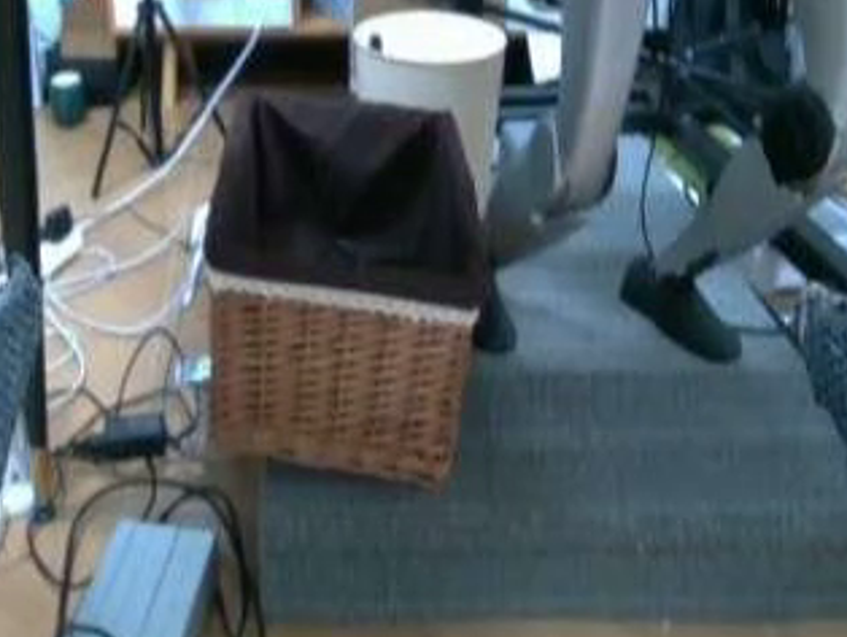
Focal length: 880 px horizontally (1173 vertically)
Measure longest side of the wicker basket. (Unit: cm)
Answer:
About 28 cm.
